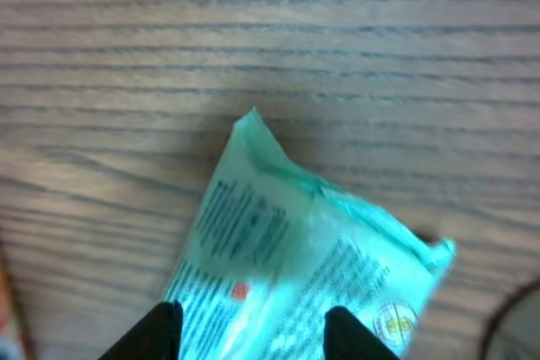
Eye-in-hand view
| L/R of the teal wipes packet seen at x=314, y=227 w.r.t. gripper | Right. |
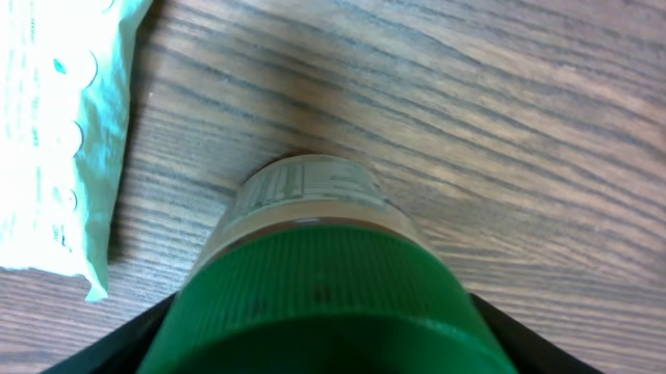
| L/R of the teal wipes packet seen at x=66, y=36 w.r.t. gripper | Left. |
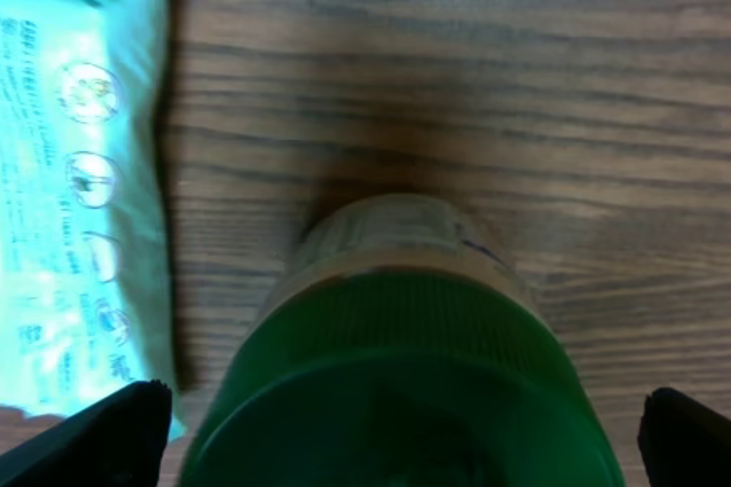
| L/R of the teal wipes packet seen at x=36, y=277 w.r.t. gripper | Left. |
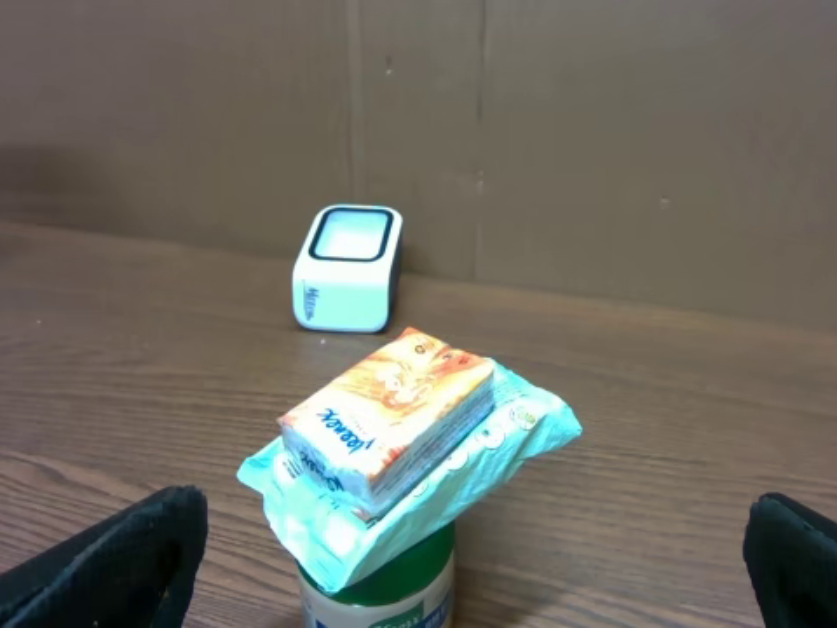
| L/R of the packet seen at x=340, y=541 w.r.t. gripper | Left. |
